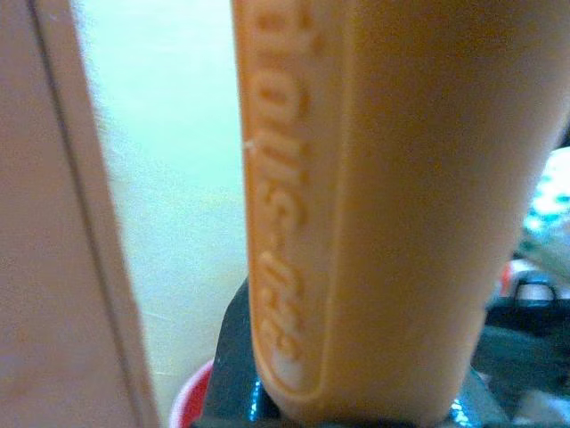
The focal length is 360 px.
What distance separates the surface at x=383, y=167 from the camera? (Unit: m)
It's roughly 0.045m from the lens.

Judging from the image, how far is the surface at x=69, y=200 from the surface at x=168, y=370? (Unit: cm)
The distance is about 33.0cm.

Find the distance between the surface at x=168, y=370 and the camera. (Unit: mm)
Depth: 588mm.

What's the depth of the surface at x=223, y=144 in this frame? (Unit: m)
The surface at x=223, y=144 sits about 0.467m away.

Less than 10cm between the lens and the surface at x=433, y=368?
yes

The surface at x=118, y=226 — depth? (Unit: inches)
Roughly 17.5in.

